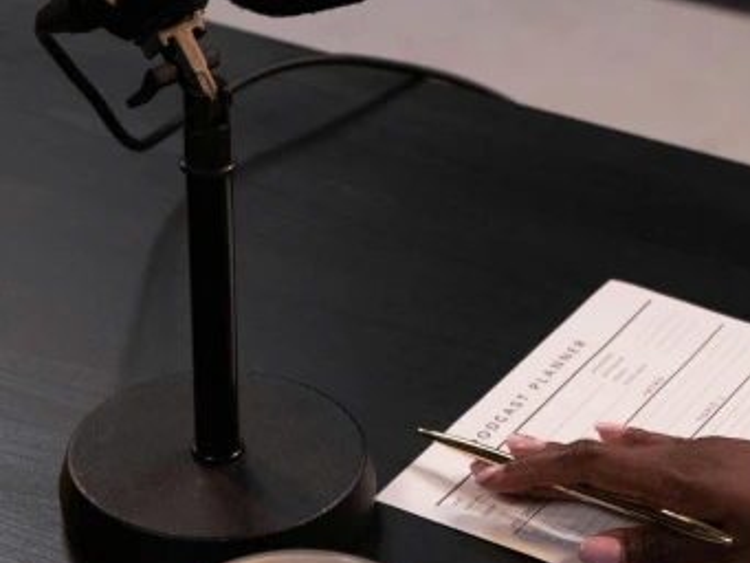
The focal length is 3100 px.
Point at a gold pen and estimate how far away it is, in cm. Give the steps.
Position in the image: (594, 493)
Opposite edges: (418, 432), (731, 544)
Apparent span = √((731 − 418)² + (544 − 432)²) = 332 px
Actual span ≈ 13.7 cm
Distance = focal length × actual span ÷ apparent span = 3100 × 13.7 ÷ 332 = 127.9 cm
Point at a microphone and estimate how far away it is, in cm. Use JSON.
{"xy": [188, 427], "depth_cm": 125.7}
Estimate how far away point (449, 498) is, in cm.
129.5
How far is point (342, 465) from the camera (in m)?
1.245
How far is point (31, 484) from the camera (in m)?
1.276
